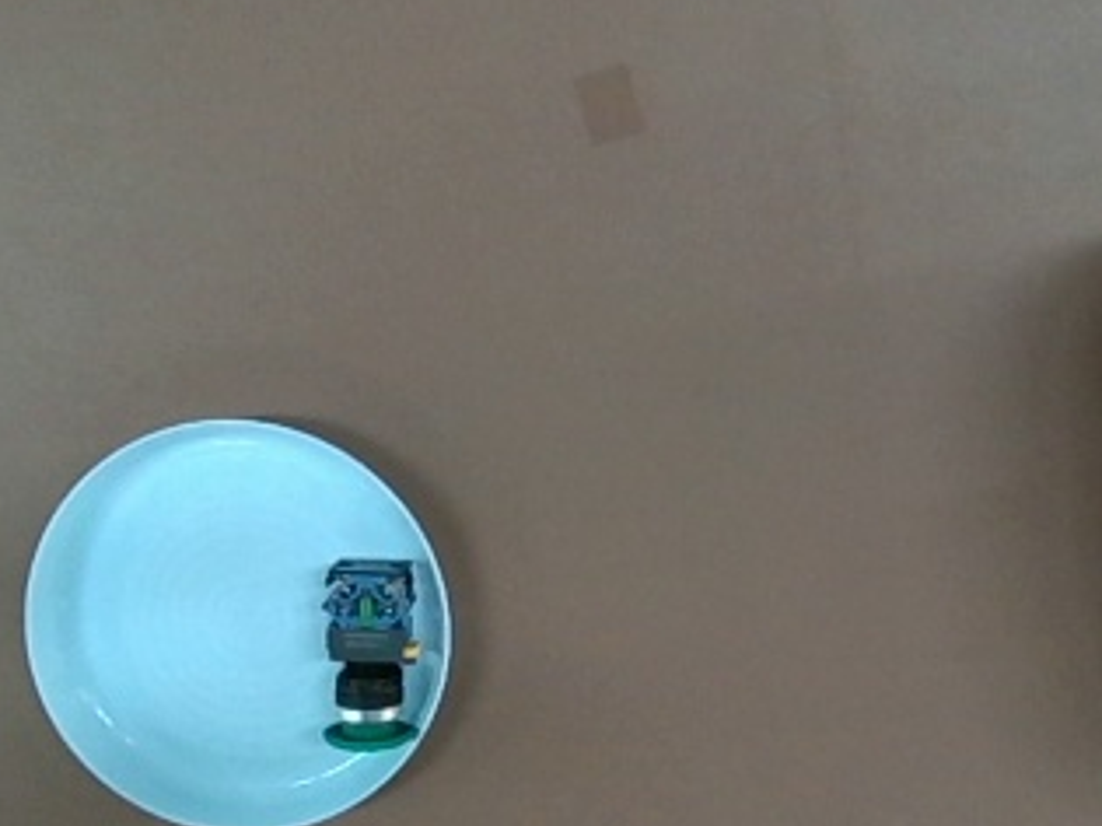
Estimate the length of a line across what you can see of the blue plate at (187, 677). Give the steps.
Actual size: about 18.3 cm
Edge pixels: (26, 626), (449, 626)
Size in pixels = 449 - 26 = 423 px
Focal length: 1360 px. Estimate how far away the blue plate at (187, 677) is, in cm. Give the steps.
Distance from the camera = focal length * actual size / size in pixels = 1360 * 18.3 / 423 = 58.8 cm
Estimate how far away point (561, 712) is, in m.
0.602
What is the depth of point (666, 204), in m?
0.572
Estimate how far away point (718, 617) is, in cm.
59.5
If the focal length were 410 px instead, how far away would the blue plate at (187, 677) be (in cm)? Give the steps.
Distance from the camera = focal length * actual size / size in pixels = 410 * 18.3 / 423 = 17.7 cm
